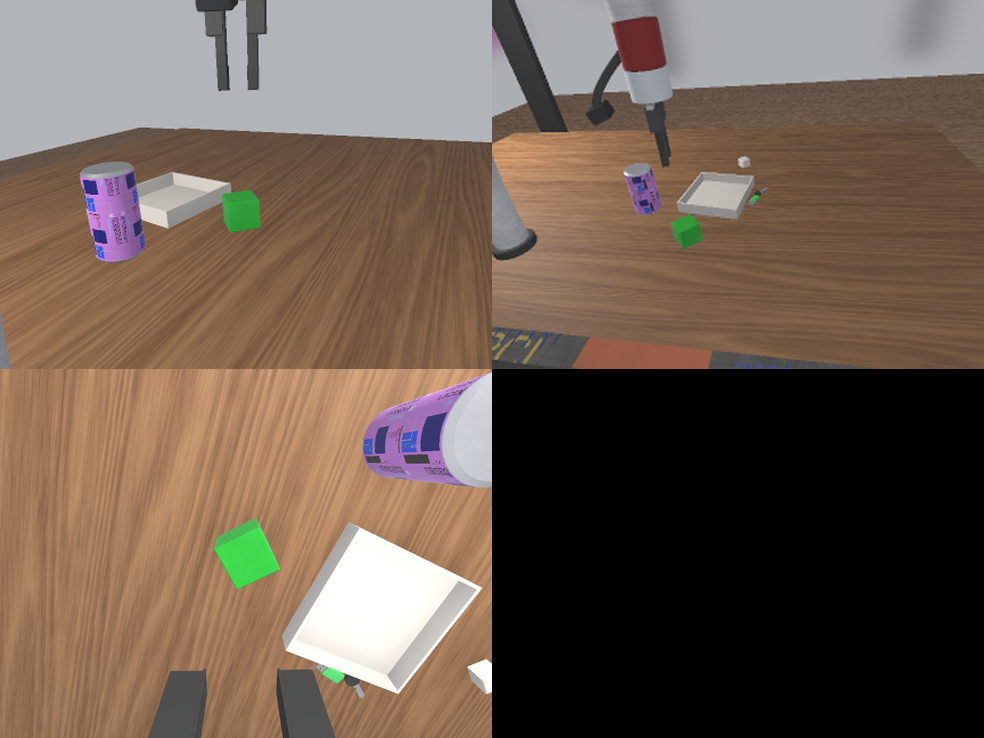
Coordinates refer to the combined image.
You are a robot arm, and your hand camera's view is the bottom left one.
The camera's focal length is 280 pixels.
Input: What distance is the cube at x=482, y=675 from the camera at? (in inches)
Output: The camera is 13.8 inches from the cube at x=482, y=675.
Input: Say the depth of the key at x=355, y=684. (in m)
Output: It's 0.370 metres away.
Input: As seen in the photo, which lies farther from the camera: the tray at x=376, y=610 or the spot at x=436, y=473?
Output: The tray at x=376, y=610 is deeper.
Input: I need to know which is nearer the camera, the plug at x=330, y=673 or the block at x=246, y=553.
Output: The block is in front.
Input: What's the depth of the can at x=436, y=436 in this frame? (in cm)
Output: Approximately 17.3 centimetres.
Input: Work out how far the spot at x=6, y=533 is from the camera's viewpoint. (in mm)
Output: It's 296 millimetres away.
